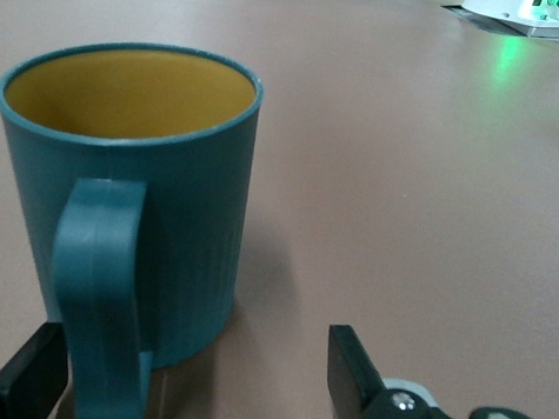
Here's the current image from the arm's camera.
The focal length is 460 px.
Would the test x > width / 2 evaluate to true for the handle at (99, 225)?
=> No.
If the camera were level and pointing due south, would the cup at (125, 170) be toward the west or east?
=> East.
